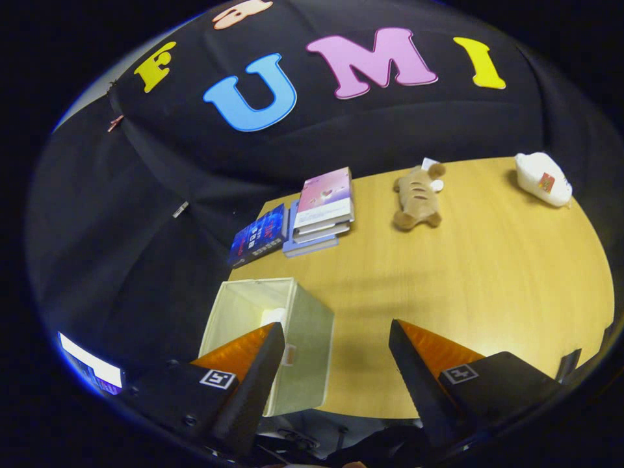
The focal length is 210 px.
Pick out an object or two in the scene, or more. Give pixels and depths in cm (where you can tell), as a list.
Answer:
- storage box (305, 338): 31.9 cm
- blue book (258, 242): 68.3 cm
- plush toy (417, 198): 49.3 cm
- lit screen (91, 370)
- table (500, 279): 29.1 cm
- white bag (542, 179)

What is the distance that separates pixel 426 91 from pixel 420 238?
1.932 ft

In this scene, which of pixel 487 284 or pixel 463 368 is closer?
pixel 463 368

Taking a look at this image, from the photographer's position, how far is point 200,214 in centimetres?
110.2

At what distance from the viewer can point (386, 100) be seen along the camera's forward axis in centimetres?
55.8

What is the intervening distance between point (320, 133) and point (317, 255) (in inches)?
20.35

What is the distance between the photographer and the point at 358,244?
567 millimetres

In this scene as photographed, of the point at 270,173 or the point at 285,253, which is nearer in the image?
the point at 285,253

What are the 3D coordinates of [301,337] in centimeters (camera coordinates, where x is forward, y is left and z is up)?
(31.0, 2.1, -19.1)

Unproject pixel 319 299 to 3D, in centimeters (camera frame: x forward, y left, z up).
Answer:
(49.8, -1.6, -18.2)

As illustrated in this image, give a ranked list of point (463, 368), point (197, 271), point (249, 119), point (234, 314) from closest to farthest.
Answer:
point (463, 368), point (234, 314), point (249, 119), point (197, 271)

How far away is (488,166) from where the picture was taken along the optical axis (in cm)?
51.3

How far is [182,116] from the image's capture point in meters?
0.698

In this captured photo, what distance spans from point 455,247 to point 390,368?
333 mm

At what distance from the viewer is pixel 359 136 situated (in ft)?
2.301

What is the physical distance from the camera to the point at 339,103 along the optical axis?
0.605m

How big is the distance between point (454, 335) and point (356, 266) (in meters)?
0.301

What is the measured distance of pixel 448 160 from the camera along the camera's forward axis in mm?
675
